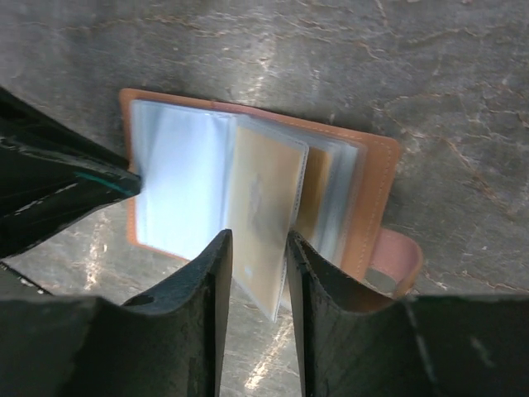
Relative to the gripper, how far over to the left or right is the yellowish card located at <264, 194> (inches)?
right 0.1

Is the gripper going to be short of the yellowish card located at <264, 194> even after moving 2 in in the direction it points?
no

